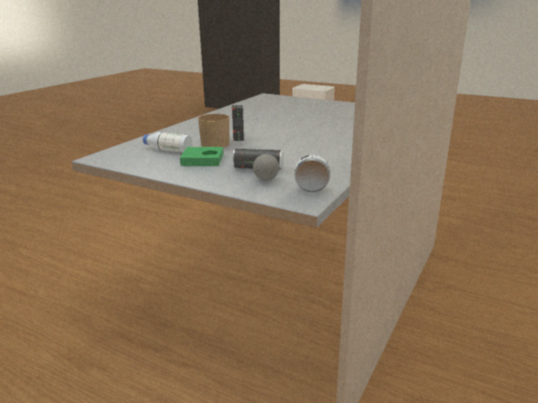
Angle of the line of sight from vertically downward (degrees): 66 degrees
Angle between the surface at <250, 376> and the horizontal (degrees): 0 degrees
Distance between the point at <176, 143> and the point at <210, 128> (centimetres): 11 cm
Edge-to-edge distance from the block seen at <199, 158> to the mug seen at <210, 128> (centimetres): 5 cm
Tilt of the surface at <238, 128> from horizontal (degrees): 90 degrees
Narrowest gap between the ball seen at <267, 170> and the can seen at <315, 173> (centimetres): 5 cm
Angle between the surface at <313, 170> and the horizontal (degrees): 90 degrees
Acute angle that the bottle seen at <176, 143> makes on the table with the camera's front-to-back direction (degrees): 68 degrees
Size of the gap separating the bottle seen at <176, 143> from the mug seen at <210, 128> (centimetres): 4 cm
